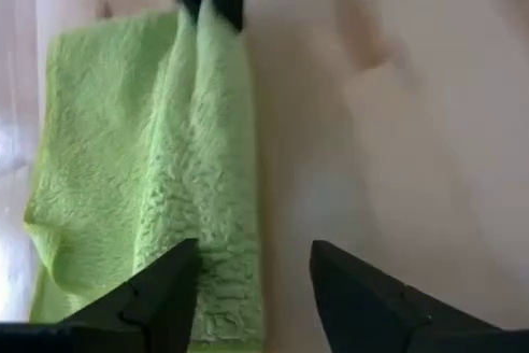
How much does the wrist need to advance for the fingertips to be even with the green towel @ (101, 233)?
Something like 3.8 centimetres.

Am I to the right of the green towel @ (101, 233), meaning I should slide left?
Yes.

